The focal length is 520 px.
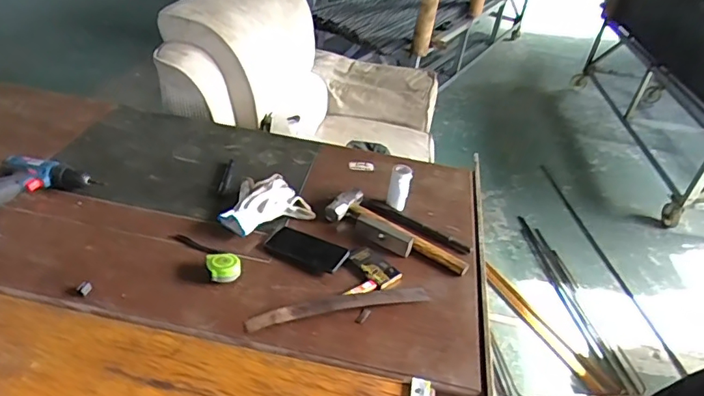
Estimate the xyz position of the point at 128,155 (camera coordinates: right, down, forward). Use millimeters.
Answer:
(-525, -99, 1219)

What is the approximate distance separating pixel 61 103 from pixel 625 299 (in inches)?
83.41

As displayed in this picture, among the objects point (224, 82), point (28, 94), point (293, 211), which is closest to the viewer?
point (293, 211)

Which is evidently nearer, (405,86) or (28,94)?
(28,94)

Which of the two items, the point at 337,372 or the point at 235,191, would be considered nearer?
the point at 337,372

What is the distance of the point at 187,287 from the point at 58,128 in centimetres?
67.4

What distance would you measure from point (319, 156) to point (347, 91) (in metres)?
1.025

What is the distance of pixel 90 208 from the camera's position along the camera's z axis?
1071mm

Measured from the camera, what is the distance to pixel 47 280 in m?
0.880

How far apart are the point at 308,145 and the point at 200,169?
28.4cm

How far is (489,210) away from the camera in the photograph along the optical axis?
2478mm

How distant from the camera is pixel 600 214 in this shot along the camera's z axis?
268.4 cm

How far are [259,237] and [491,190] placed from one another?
5.875 ft

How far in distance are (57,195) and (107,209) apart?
4.10 inches

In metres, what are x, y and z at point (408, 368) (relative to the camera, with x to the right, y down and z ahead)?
(0.089, 0.270, 0.820)

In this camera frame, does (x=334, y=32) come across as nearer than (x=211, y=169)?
No

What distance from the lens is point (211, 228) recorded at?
1.023 m

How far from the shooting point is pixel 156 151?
1238 millimetres

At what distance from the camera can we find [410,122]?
2278mm

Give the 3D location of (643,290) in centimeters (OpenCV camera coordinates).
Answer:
(123.3, 38.9, 219.2)

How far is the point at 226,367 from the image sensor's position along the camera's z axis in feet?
2.583

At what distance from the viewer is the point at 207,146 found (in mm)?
1290

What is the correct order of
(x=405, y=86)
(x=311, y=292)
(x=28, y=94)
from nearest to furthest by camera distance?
(x=311, y=292) → (x=28, y=94) → (x=405, y=86)
